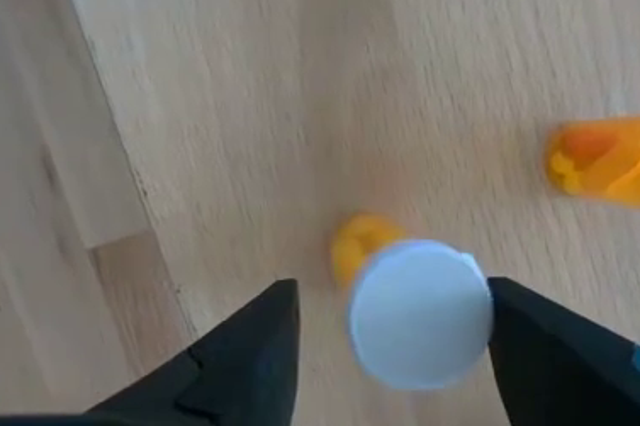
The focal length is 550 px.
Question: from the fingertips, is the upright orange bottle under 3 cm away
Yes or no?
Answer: yes

